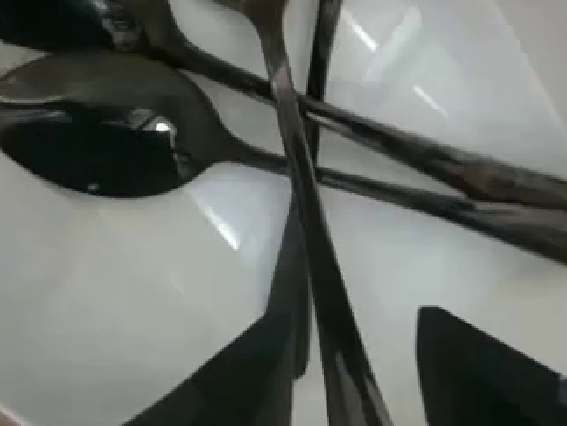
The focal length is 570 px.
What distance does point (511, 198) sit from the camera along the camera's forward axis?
6.97 inches

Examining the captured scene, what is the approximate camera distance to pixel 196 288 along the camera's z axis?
16.6cm

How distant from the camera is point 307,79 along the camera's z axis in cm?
16.8

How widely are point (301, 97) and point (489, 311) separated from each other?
0.320 ft

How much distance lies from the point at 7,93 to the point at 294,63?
78mm

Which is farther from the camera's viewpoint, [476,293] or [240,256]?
[476,293]

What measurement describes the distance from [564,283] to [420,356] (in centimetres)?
12.2

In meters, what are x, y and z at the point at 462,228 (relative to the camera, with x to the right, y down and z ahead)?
(0.059, 0.005, 0.184)

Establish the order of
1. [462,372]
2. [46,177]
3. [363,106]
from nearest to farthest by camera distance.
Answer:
[462,372] < [46,177] < [363,106]

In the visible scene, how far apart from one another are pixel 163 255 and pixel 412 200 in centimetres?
7.7

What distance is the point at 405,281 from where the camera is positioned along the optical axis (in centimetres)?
18.1

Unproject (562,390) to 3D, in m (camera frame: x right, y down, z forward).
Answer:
(0.035, 0.022, 0.068)

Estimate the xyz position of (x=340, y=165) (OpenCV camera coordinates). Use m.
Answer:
(0.018, -0.014, 0.173)

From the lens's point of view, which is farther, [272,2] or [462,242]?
[462,242]

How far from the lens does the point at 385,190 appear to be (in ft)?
0.567

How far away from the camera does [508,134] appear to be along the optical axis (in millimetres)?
181

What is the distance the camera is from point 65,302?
0.492ft

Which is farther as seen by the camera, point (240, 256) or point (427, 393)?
point (240, 256)

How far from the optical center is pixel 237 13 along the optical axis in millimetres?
159

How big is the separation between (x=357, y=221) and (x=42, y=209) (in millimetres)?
90

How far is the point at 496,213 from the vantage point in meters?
0.178

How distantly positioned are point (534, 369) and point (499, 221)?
110mm

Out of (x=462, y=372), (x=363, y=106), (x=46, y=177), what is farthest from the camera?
(x=363, y=106)
